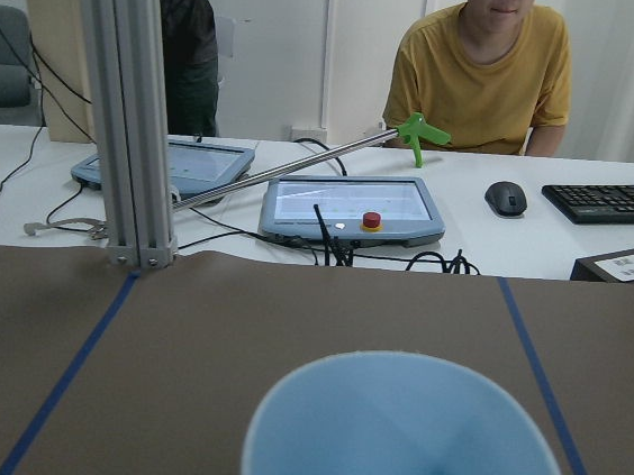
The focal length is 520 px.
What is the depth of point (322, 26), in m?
2.057
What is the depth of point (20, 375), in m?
0.436
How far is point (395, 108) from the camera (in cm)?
123.5
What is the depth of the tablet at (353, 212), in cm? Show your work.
True size ~ 31.0 cm
Edge pixels: (261, 212), (437, 212)
Size in the image = 437 - 261 = 176 px
Depth = focal length * true size / size in the image = 520 * 31.0 / 176 = 91.6 cm
